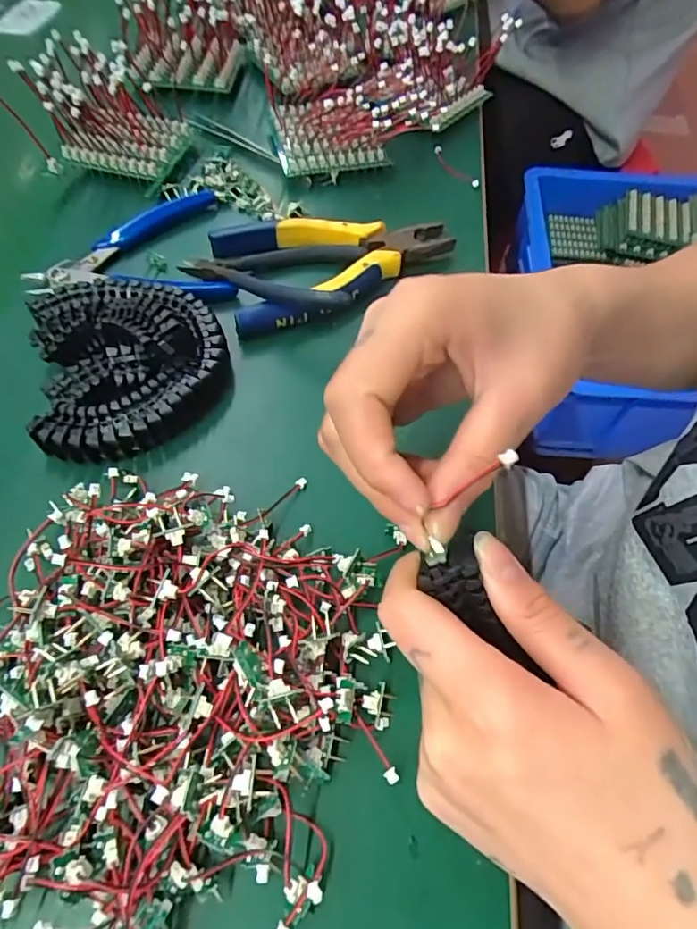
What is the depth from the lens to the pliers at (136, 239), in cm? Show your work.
Edges: (22, 276), (237, 292)
True size parallel to the image plane ≈ 13.7 cm
Apparent size = √((237 − 22)² + (292 − 276)²) = 216 px
Focal length ≈ 530 px
Distance from the camera = focal length × true size ÷ apparent size = 530 × 13.7 ÷ 216 = 33.6 cm
